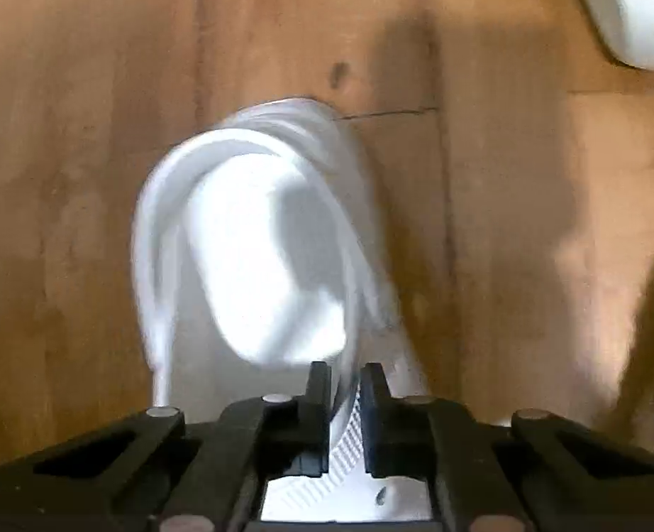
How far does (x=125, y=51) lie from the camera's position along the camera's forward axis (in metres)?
0.29

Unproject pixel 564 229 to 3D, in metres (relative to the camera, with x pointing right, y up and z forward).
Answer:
(0.106, 0.015, 0.222)

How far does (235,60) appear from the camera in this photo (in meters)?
0.27

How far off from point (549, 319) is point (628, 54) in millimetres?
122

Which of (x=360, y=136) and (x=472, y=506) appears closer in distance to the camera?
(x=472, y=506)

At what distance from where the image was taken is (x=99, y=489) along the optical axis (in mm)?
63

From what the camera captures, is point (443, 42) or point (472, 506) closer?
point (472, 506)

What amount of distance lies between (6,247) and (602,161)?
0.36m

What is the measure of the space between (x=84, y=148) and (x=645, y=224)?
0.31m

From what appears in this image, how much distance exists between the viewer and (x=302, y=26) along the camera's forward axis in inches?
10.16

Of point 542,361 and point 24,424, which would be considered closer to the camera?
point 542,361

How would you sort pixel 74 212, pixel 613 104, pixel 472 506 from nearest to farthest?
pixel 472 506 → pixel 613 104 → pixel 74 212

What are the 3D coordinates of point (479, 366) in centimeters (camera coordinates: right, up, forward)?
(6.8, -4.5, 23.2)

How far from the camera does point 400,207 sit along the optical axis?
24.3 cm

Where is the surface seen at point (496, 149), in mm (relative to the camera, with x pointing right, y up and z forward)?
(77, 52, 231)

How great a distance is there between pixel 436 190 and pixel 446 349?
72 millimetres

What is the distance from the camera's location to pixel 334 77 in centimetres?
25.3

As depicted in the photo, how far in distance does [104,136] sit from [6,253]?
0.369 feet

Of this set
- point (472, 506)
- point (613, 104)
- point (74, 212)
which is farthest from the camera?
point (74, 212)

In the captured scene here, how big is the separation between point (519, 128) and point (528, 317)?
0.281ft

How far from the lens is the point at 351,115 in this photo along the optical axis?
25.0cm

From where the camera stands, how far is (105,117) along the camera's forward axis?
293mm

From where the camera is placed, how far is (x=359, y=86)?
0.25m
